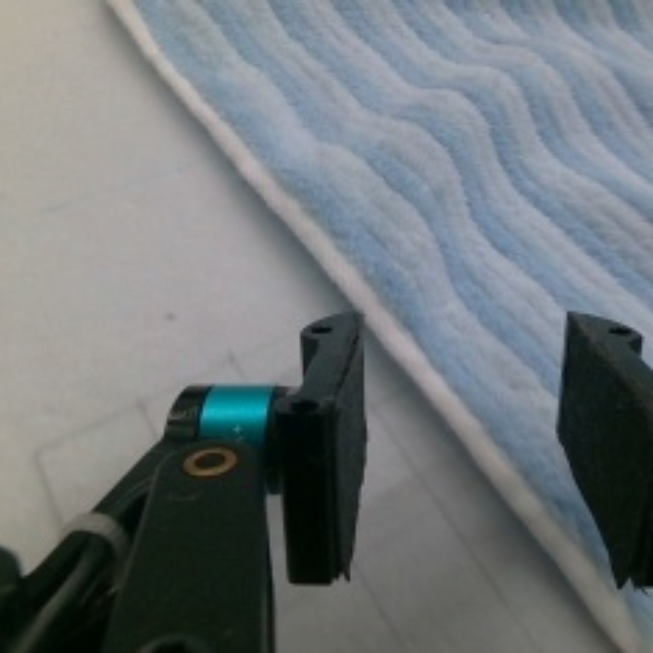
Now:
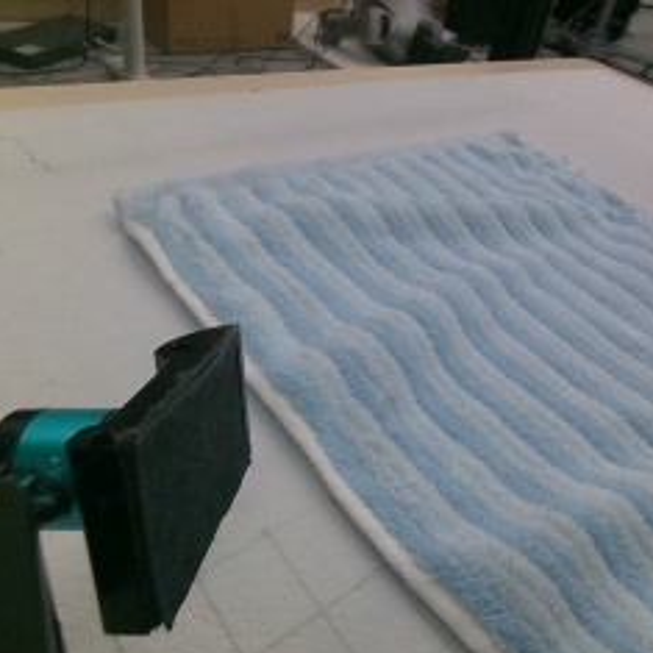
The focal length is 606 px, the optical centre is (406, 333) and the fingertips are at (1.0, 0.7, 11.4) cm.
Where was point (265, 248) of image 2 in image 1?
[274, 12]
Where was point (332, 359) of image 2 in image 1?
[353, 154]
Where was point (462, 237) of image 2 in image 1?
[537, 5]
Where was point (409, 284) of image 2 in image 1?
[457, 65]
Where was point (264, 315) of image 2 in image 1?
[270, 101]
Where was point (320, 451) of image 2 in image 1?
[341, 259]
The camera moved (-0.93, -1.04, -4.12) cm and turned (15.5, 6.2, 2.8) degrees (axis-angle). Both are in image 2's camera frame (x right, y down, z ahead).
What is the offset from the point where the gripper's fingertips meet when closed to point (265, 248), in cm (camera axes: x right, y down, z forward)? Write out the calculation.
In image 1: (274, 12)
Lens distortion: small
With the camera's turn undone = (274, 12) rotated by (-15.5, -6.2, -2.8) degrees = (209, 201)
Parallax in x = 209 - 265 = -56 px
Pixels from centre = 209 - 406 = -197 px
Depth = (focal length * move right - pixels from centre * move ahead) / parallax = (606 * (-0.93) - (-197) * (-4.12)) / (-56) = (-563.58 - 811.64) / (-56) = -1375.22 / (-56) = 24.6 cm
Right of the camera = (x - centre x) * depth / focal length = (265 - 406) * 24.6 / 606 = -5.7 cm
Down from the camera = (y - centre y) * depth / focal length = (248 - 333) * 24.6 / 606 = -3.5 cm
Offset = (right, down, depth) - fingertips = (-5.7, -3.5, 24.6) - (1.0, 0.7, 11.4) = (-6.7, -4.2, 13.2) cm
Between the fingers? no
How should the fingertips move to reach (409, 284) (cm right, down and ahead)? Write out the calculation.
In image 1: (457, 65)
Lens distortion: small
With the camera's turn undone = (457, 65) rotated by (-15.5, -6.2, -2.8) degrees = (381, 244)
Parallax in y = 244 - 284 = -40 px
Pixels from centre = 244 - 333 = -89 px
Depth = (focal length * move down - pixels from centre * move ahead) / parallax = (606 * (-1.04) - (-89) * (-4.12)) / (-40) = (-630.24 - 366.68) / (-40) = -996.92 / (-40) = 24.9 cm
Right of the camera = (x - centre x) * depth / focal length = (409 - 406) * 24.9 / 606 = 0.1 cm
Down from the camera = (y - centre y) * depth / focal length = (284 - 333) * 24.9 / 606 = -2.0 cm
Offset = (right, down, depth) - fingertips = (0.1, -2.0, 24.9) - (1.0, 0.7, 11.4) = (-0.9, -2.7, 13.5) cm
Between the fingers? no
